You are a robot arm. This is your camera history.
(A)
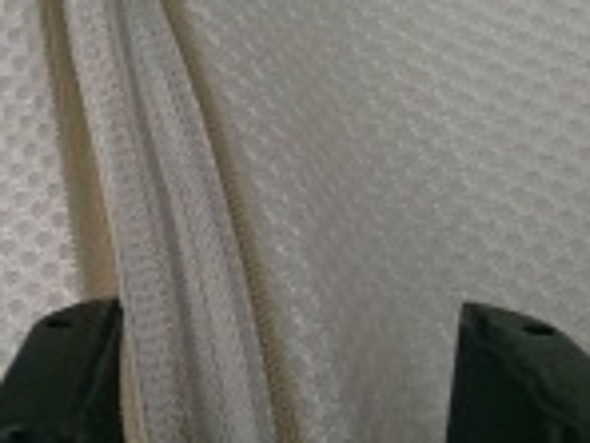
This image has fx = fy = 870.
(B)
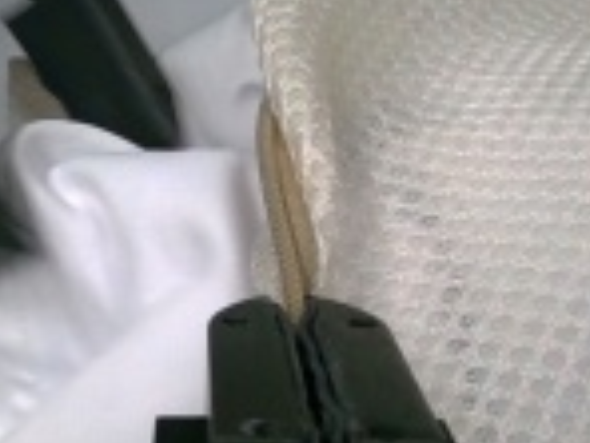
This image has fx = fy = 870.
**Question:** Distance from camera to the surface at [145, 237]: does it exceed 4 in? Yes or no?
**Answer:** Yes

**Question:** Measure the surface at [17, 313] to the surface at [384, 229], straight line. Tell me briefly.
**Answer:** Around 3.2 in.

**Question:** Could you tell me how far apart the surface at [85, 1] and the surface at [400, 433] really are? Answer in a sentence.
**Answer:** I'd say 5.1 in.

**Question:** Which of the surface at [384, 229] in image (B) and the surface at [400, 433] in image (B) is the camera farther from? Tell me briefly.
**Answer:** The surface at [384, 229] in image (B).

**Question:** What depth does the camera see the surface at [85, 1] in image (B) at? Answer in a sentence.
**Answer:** It's 7.0 in away.

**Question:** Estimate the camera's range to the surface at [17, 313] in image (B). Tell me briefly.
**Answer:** Close to 7.0 in.

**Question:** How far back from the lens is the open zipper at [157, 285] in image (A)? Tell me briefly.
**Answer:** Roughly 5.2 in.

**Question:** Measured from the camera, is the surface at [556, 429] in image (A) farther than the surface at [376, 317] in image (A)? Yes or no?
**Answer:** No

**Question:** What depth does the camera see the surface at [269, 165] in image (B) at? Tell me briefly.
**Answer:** Somewhere near 6.5 in.

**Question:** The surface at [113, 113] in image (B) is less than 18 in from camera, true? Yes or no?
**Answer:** Yes

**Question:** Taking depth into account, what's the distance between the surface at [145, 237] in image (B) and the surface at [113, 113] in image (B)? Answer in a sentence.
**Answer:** The distance is about 1.2 in.

